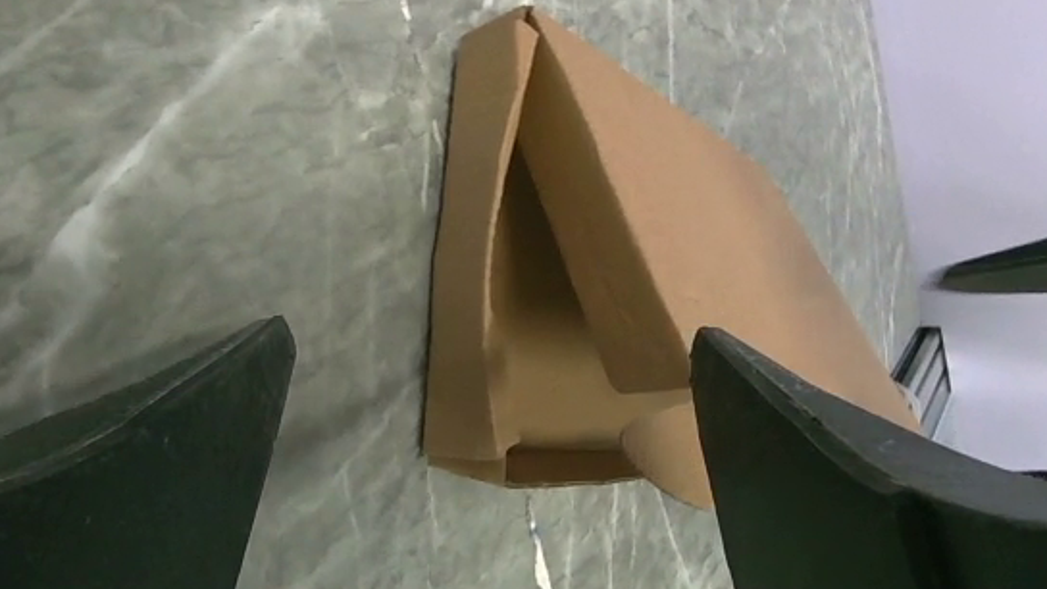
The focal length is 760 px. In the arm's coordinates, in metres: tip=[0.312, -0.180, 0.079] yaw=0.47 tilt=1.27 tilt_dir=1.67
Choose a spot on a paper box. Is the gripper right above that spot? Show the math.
Paper box: at (607, 228)
Spot straight below the gripper: (289, 354)
Error right in the picture ≈ 0.056 m
Error up in the picture ≈ 0.035 m
Picture right, in the arm's axes = (cos(yaw), sin(yaw)) = (cos(0.47), sin(0.47)) = (0.892, 0.453)
Picture up, in the arm's axes = (-sin(yaw), cos(yaw)) = (-0.453, 0.892)
Move = error right × picture right + error up × picture up = 0.056 × (0.892, 0.453) + 0.035 × (-0.453, 0.892) = (0.034, 0.057) m
Goal = tip + move = (0.312, -0.180) + (0.034, 0.057) = (0.346, -0.123) m
Distance to move = √(0.034² + 0.057²) = 0.066 m
Lined up (within 0.02 m)? 0.066 ≥ 0.02, so no
